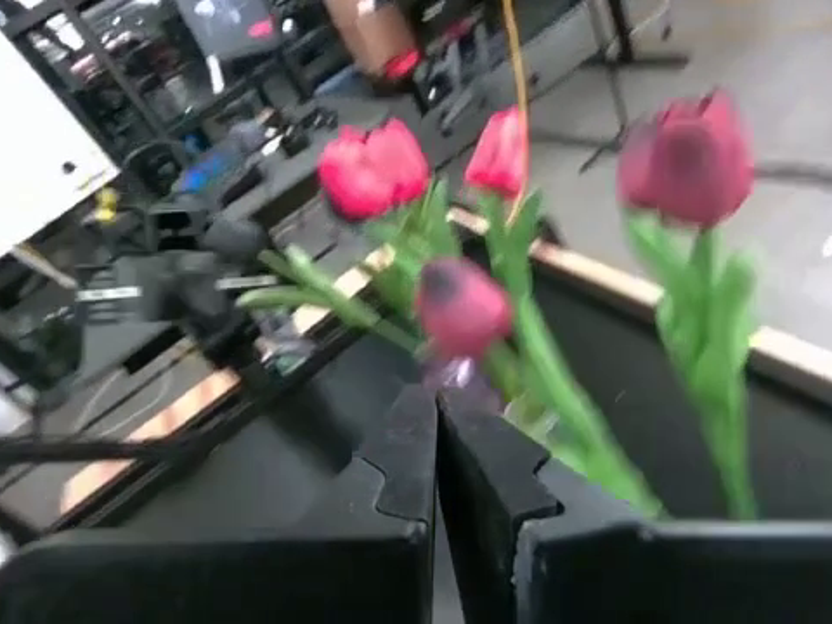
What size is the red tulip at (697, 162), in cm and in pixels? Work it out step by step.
Physical size ~ 4.6 cm
Endpoints: (618, 178), (749, 152)
Size in pixels = sqrt((749 - 618)**2 + (178 - 152)**2) = 134 px
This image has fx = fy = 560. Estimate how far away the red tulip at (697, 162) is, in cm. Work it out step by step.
Distance = focal length * physical size / size in pixels = 560 * 4.6 / 134 = 19.2 cm
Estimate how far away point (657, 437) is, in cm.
47.1
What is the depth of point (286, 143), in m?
1.17
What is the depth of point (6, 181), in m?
2.77
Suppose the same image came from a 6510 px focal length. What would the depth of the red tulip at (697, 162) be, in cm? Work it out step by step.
Distance = focal length * physical size / size in pixels = 6510 * 4.6 / 134 = 223.5 cm
